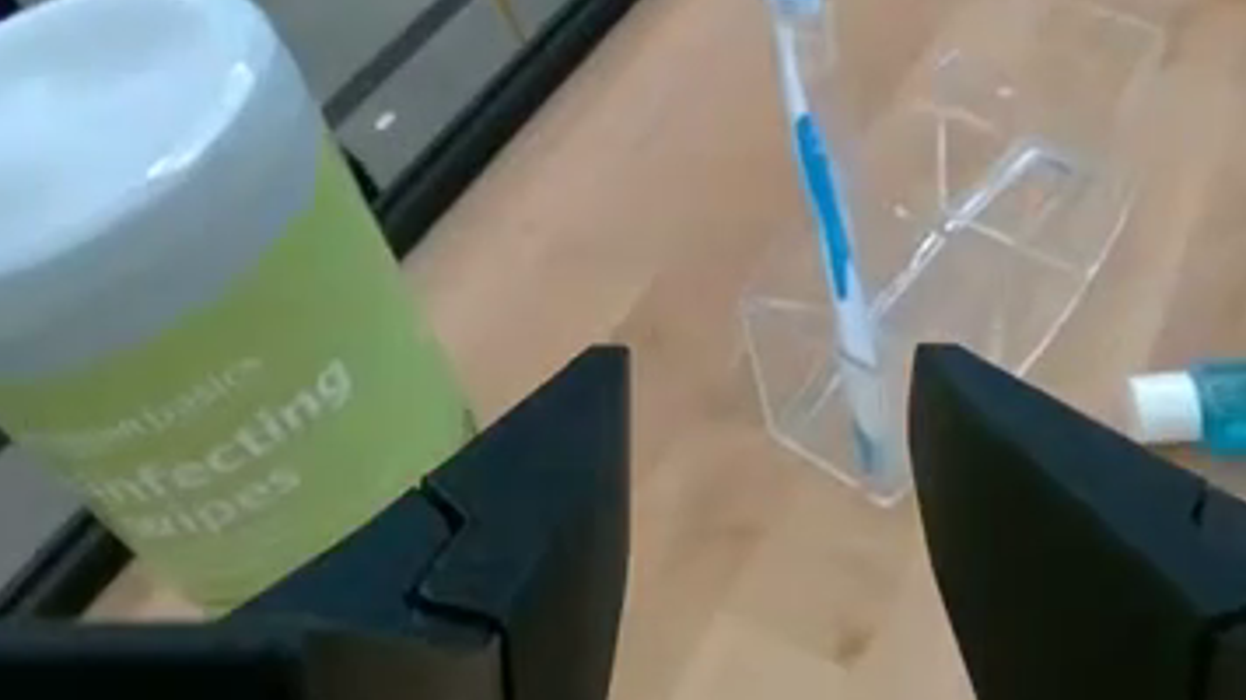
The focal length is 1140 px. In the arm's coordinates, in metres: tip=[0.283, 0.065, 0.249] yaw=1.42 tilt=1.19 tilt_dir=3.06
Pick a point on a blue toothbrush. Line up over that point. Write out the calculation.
Blue toothbrush: at (813, 148)
Going straight down, the gripper lands: below the picture
Gap right in the picture: about 0.014 m
Gap up in the picture: about 0.205 m
Picture right, in the arm's axes = (cos(yaw), sin(yaw)) = (cos(1.42), sin(1.42)) = (0.150, 0.989)
Picture up, in the arm's axes = (-sin(yaw), cos(yaw)) = (-0.989, 0.150)
Move = gap right * picture right + gap up * picture up = 0.014 * (0.150, 0.989) + 0.205 * (-0.989, 0.150) = (-0.201, 0.045) m
Goal = tip + move = (0.283, 0.065) + (-0.201, 0.045) = (0.082, 0.110) m
Distance to move = sqrt((-0.201)^2 + 0.045^2) = 0.206 m
Lined up to begin with (within 0.02 m)? 0.206 >= 0.02, so no
